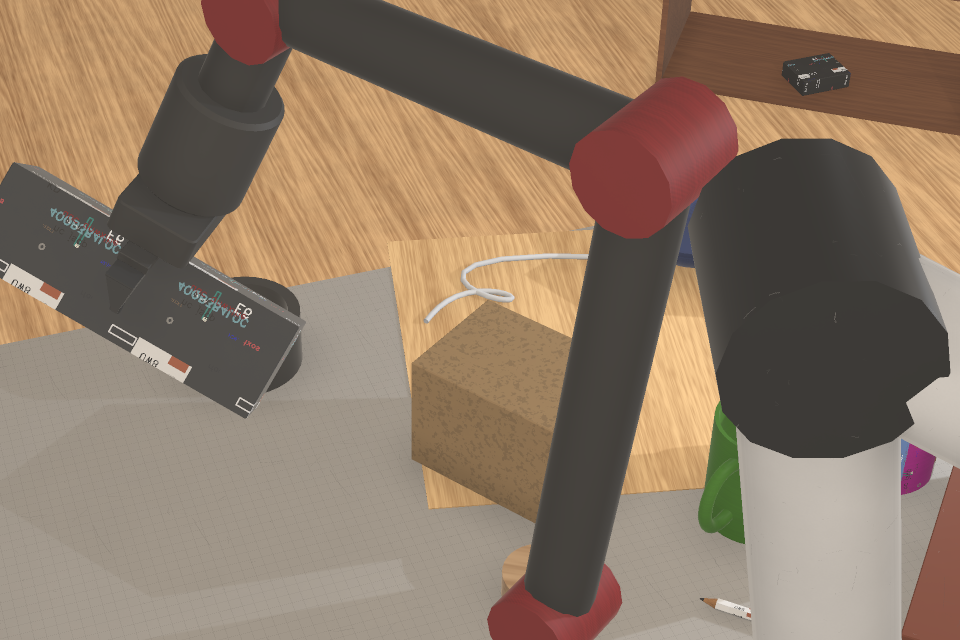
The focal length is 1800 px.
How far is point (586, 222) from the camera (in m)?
2.783
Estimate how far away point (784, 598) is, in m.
0.796
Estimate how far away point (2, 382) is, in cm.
144.7
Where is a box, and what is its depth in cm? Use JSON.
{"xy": [490, 405], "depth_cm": 129.5}
